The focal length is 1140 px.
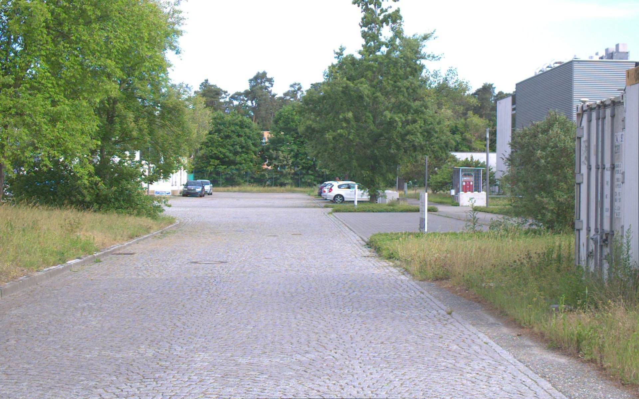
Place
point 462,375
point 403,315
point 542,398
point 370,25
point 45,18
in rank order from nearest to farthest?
point 542,398, point 462,375, point 403,315, point 45,18, point 370,25

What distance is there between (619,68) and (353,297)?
55.5 m

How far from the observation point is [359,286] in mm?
17593

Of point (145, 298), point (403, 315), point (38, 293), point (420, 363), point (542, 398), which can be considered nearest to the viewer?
point (542, 398)

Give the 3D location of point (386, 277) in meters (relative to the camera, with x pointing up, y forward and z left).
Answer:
(-1.42, 19.80, -1.19)

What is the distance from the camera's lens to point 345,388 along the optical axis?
8706mm

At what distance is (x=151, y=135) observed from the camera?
119 feet

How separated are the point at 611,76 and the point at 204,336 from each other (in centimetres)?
5976

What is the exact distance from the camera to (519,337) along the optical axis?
1175 cm

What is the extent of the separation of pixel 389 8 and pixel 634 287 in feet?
183

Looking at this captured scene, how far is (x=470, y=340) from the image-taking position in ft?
37.6

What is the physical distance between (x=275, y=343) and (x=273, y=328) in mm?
1290

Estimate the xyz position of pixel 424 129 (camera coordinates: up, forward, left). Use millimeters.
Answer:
(3687, 64144, -6053)

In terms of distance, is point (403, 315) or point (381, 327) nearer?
point (381, 327)

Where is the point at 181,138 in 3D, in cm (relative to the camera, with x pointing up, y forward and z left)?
(193, 3888, 462)

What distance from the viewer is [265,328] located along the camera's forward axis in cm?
1246

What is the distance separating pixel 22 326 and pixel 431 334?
186 inches

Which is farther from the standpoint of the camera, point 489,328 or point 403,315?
point 403,315

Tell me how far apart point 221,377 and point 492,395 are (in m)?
2.21

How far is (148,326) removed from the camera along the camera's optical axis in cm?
1269

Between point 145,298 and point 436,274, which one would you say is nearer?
point 145,298

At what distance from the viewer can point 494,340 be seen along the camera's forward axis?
11447 mm

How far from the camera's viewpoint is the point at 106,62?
29.0 metres
